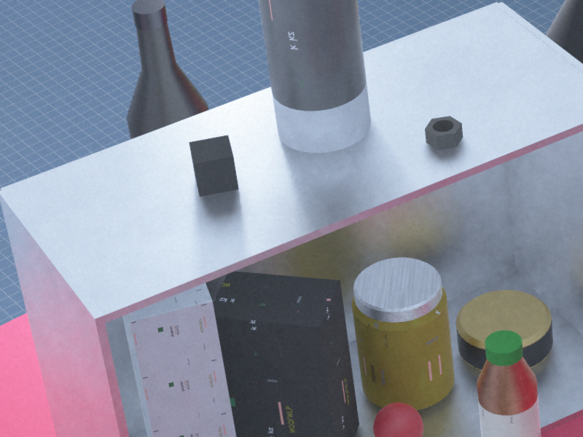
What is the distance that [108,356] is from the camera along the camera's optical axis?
166.4 cm

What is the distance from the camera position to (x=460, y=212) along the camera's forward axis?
2.034 m

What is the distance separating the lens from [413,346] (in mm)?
1912

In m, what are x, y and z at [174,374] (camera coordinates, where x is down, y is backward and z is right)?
(0.122, -1.755, -0.091)

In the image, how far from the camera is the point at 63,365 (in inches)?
71.11

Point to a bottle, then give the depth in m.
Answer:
(507,390), 1.813 m

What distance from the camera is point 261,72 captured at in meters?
4.163

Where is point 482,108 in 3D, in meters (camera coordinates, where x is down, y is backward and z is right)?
(-0.089, -1.808, 0.154)

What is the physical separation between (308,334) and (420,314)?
0.407 ft

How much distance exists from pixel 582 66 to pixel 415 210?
24.2 cm

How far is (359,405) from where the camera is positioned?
1976mm

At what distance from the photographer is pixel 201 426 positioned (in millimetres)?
1791

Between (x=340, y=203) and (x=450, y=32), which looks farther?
(x=450, y=32)

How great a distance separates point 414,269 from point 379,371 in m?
0.092

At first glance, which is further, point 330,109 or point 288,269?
point 288,269

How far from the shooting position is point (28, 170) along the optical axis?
3987 millimetres

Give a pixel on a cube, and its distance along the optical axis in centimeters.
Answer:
(213, 165), 173.9 centimeters

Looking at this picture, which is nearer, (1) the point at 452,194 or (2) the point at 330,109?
(2) the point at 330,109

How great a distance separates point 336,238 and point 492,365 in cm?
23.0
